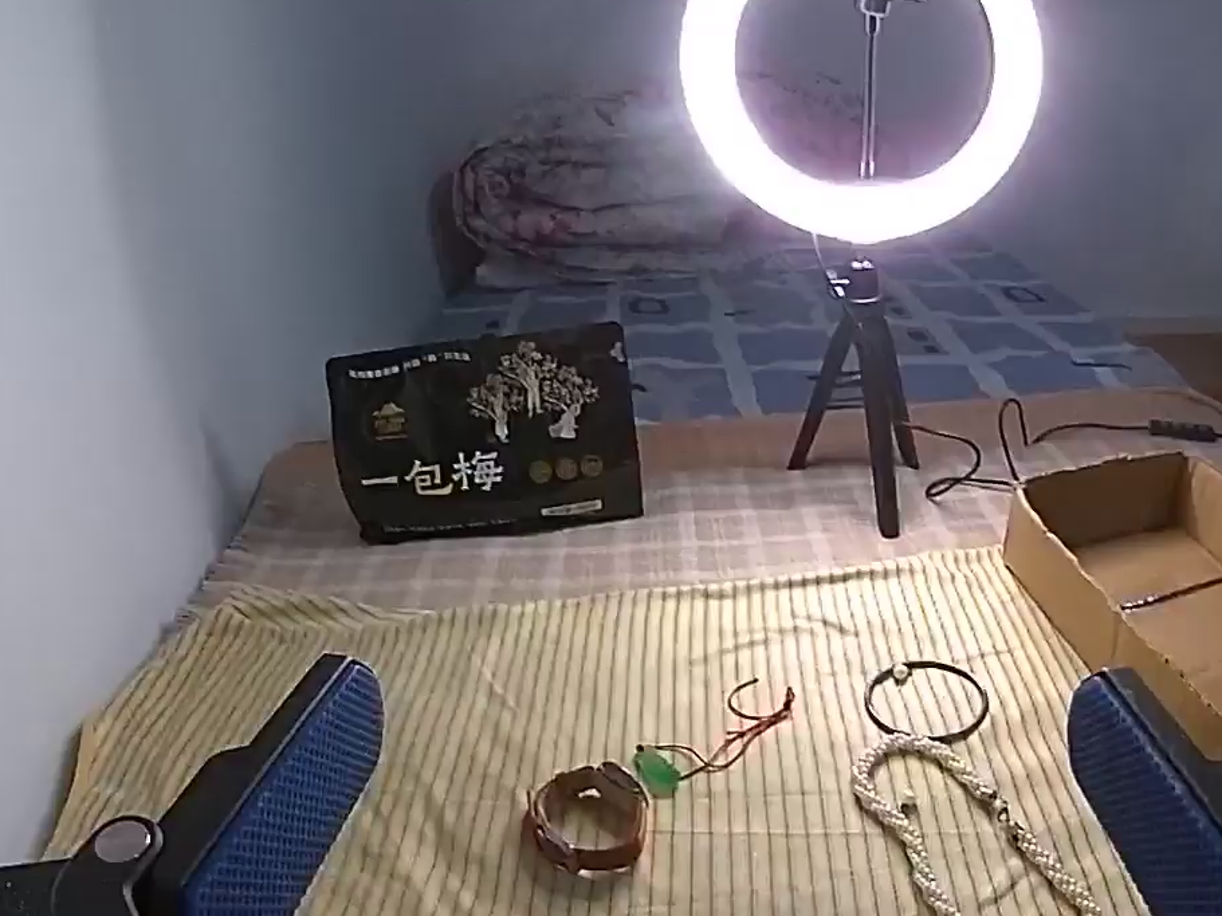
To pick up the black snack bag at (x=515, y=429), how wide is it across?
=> 14.9 centimeters
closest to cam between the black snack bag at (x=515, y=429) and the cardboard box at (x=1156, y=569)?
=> the cardboard box
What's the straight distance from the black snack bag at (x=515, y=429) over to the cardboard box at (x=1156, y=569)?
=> 48.5 centimeters
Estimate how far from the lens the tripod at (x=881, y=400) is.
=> 62.0 centimeters
